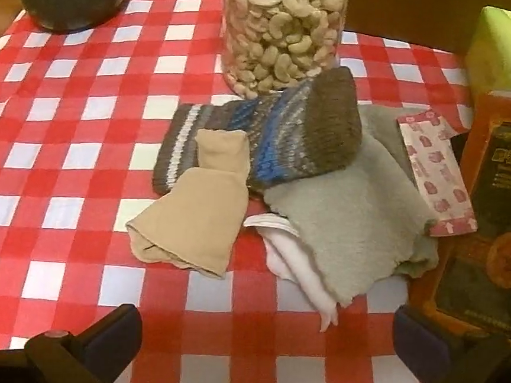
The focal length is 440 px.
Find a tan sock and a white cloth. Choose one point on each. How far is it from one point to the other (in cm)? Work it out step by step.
Tan sock: at (191, 227), depth: about 26.3 cm
White cloth: at (290, 259), depth: about 25.4 cm
Offset across the image: about 6.1 cm
Depth offset = 26.3 - 25.4 = 0.9 cm
Straight-line distance = sqrt(offset across the image^2 + depth offset^2) = sqrt(6.1^2 + 0.9^2) = 6.2 cm
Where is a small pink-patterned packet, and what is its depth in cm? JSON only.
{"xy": [425, 132], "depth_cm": 27.1}
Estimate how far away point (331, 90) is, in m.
0.281
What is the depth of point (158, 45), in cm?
40.5
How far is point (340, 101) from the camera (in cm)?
27.5
